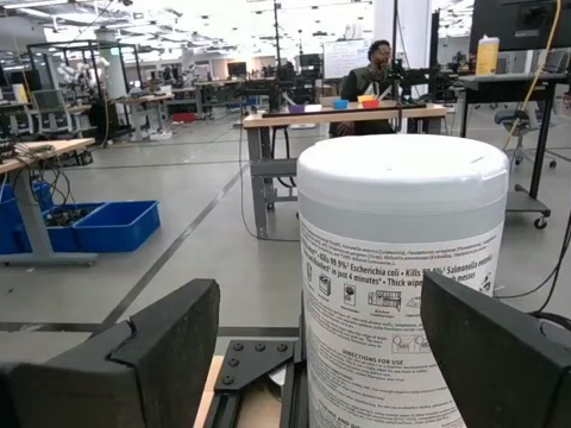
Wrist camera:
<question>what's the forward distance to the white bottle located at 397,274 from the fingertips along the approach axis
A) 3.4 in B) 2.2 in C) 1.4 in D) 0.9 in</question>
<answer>B</answer>
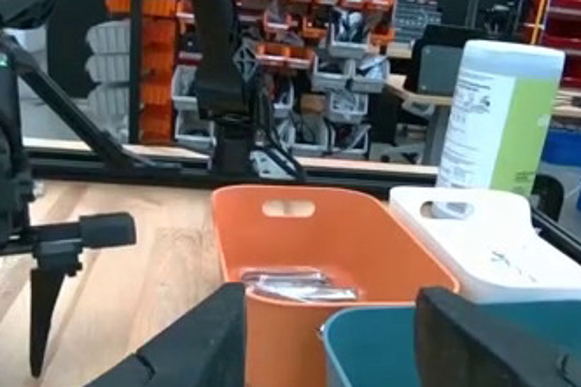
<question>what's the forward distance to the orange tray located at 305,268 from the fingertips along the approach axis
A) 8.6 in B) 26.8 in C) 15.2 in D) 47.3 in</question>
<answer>C</answer>
